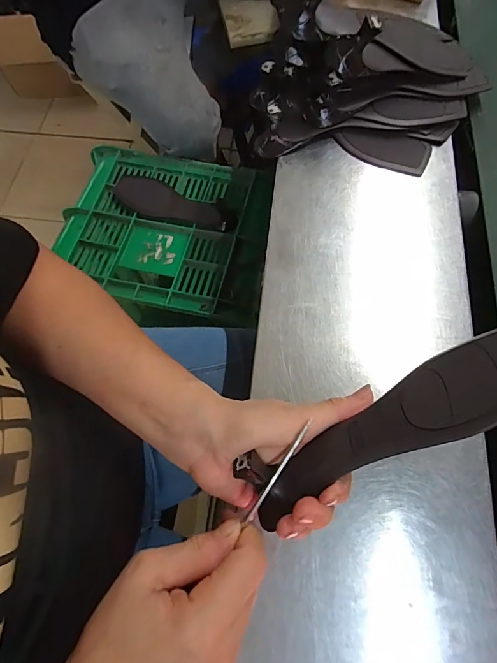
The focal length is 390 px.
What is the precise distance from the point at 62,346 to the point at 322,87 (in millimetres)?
368

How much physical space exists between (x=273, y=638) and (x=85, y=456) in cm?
18.9

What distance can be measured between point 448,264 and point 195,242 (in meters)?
0.418

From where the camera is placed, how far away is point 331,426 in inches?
10.24

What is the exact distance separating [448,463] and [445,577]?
0.079 m

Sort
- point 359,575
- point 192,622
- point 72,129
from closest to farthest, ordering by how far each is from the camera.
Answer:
1. point 192,622
2. point 359,575
3. point 72,129

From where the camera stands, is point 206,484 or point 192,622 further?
point 206,484

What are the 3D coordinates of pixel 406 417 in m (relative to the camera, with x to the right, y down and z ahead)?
(0.093, 0.049, 0.228)

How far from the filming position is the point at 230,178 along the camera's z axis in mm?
697

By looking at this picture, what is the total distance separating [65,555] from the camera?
283mm

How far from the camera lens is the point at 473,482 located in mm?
310

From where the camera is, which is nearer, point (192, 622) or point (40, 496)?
point (192, 622)

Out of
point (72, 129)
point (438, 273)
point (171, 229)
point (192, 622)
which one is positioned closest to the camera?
point (192, 622)

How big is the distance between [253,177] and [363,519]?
0.570 meters

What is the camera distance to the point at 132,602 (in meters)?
0.218

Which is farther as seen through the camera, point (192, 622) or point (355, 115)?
point (355, 115)

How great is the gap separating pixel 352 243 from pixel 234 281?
0.882 feet

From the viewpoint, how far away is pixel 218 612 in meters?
0.211

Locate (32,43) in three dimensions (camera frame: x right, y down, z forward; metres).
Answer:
(-0.806, -1.083, 1.384)

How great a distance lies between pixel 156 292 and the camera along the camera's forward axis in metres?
0.618

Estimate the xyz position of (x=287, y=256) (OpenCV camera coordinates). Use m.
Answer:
(0.039, -0.077, 0.381)

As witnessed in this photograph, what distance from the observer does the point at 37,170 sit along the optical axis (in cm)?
153.5

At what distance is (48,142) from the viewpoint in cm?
157.2
